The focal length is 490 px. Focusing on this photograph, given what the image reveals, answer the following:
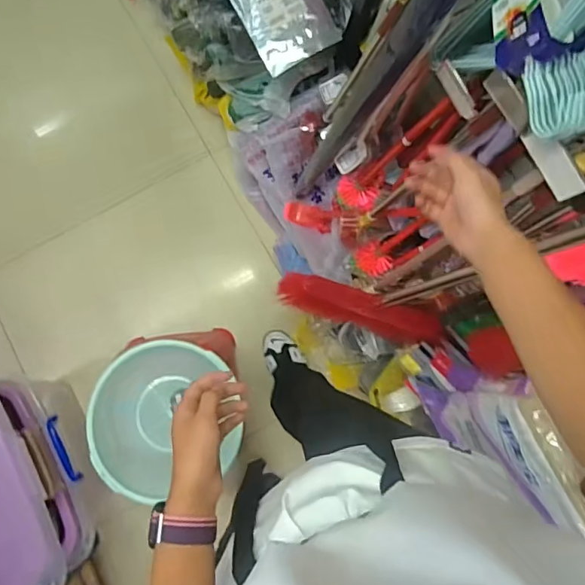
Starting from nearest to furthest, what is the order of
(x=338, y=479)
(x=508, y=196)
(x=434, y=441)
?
(x=338, y=479)
(x=434, y=441)
(x=508, y=196)

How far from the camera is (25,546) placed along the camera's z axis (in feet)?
2.940

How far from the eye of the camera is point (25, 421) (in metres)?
1.012

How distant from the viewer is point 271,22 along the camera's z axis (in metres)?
1.043

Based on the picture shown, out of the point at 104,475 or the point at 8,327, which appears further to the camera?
the point at 8,327

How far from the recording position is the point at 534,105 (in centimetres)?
62.0

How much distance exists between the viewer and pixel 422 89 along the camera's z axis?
104.9 cm

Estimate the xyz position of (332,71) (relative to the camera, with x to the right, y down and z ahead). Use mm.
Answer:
(105, -589, 1268)

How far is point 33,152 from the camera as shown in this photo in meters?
1.685

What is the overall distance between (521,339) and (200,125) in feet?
4.264

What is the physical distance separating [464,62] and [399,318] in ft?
1.824

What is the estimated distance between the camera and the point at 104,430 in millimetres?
1099

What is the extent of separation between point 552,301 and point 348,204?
77.4 cm

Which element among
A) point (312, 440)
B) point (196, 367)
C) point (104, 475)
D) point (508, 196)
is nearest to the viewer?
point (508, 196)

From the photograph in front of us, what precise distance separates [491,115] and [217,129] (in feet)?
3.148

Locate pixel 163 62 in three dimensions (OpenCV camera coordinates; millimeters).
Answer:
(-425, -758, 1515)

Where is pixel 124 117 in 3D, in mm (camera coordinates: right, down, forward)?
(-691, -719, 1904)

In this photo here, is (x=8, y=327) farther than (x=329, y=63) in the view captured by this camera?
Yes

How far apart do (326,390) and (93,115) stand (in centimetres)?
138.3

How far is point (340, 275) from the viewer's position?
4.140 ft

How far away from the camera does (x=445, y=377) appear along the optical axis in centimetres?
114.4

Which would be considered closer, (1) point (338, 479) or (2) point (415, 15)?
(1) point (338, 479)

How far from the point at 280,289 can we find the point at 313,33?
582mm
